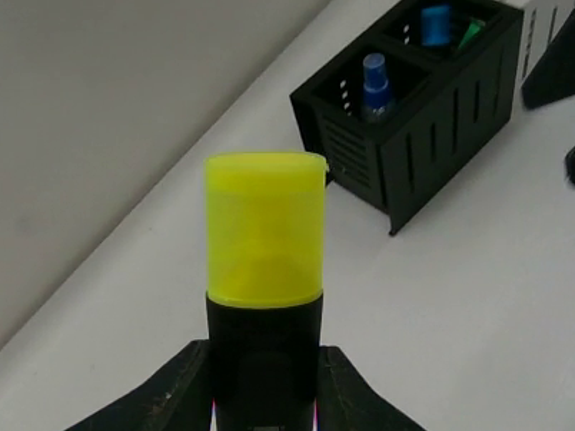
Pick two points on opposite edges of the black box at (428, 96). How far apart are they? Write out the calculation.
Real span ≈ 16.2 cm
Edge pixels: (365, 30), (478, 149)
Span in pixels = √((478 - 365)² + (149 - 30)²) = 164 px
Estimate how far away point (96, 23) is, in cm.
51.7
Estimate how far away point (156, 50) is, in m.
0.581
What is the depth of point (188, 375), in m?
0.117
